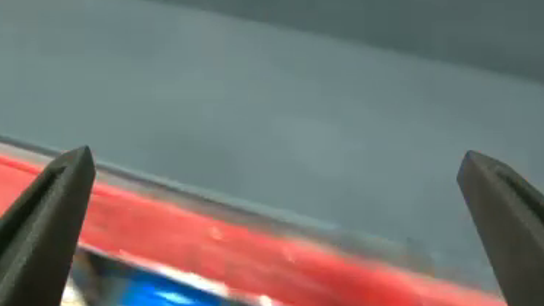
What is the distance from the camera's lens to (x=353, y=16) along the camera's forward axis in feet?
1.08

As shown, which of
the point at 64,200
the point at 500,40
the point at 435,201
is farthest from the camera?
the point at 500,40

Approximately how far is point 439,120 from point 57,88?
22.2 centimetres

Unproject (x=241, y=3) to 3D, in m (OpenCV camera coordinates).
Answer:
(-0.022, -0.103, 0.334)

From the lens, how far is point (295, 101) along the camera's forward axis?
0.28 m

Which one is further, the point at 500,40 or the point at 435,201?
the point at 500,40

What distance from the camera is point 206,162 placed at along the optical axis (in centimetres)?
24.6

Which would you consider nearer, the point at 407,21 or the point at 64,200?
the point at 64,200

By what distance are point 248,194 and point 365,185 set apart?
6.0cm

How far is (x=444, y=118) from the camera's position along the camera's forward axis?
0.908 feet

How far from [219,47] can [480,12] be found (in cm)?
18.3

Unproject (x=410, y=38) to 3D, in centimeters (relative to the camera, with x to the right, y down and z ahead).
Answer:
(9.0, -7.4, 31.9)

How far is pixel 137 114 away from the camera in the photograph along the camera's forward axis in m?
0.27

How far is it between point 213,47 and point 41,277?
23.5 cm

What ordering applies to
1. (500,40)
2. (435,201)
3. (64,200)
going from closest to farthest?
(64,200), (435,201), (500,40)

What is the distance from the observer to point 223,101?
0.902ft

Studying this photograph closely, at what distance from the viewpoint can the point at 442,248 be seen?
0.736ft

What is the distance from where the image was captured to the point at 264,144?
0.841 ft

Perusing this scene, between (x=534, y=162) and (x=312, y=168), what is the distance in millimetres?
120

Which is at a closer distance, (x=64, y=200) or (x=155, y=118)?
(x=64, y=200)

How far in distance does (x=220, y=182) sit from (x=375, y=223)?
0.08 metres

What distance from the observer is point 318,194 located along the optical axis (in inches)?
9.40

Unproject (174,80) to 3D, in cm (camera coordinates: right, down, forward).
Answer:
(-5.8, -4.3, 28.4)
